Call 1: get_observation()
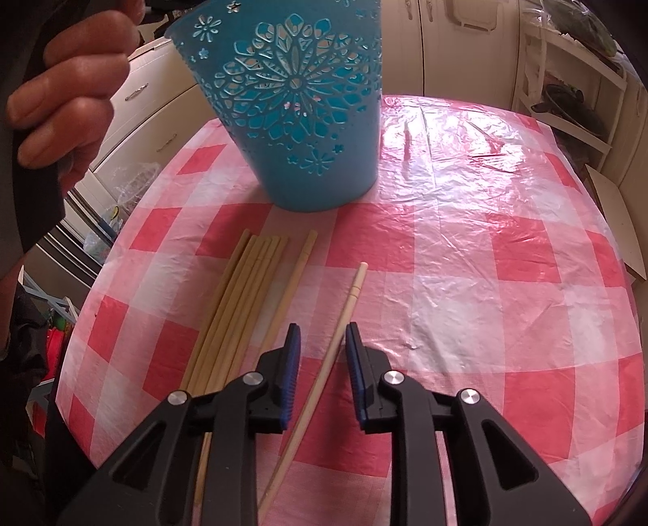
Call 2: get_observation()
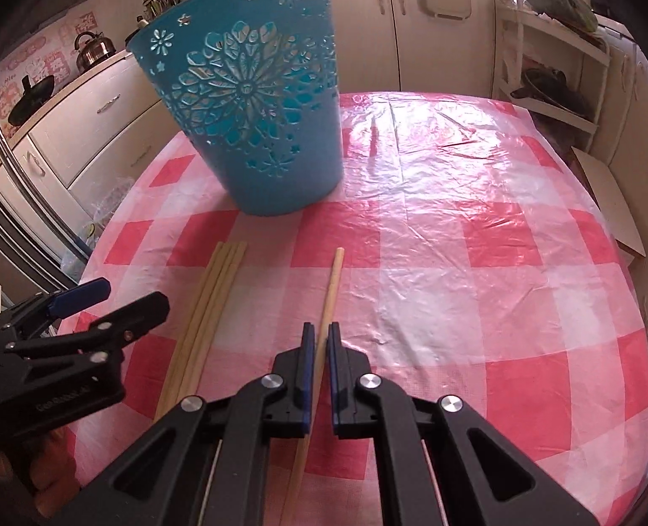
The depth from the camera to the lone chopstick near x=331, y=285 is 14.4 cm.
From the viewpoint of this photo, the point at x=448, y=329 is 11.6 cm away.
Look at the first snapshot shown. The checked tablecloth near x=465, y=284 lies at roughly 12.7 cm from the camera.
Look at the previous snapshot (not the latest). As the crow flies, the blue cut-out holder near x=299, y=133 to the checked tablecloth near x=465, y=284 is 12.6 cm.
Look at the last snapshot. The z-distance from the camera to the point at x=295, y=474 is 8.8 cm.
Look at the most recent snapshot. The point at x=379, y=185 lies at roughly 18.4 cm from the camera.
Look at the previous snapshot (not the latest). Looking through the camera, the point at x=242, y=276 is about 15.9 cm away.
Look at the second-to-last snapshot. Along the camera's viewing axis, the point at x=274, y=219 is 18.3 cm out.
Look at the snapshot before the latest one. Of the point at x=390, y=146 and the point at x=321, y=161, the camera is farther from the point at x=390, y=146.
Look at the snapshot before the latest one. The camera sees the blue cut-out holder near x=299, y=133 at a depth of 12.1 cm.
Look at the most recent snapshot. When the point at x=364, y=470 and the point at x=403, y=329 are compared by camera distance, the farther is the point at x=403, y=329.
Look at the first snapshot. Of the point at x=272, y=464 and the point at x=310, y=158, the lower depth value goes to the point at x=272, y=464.
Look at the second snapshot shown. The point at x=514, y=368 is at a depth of 9.4 cm.
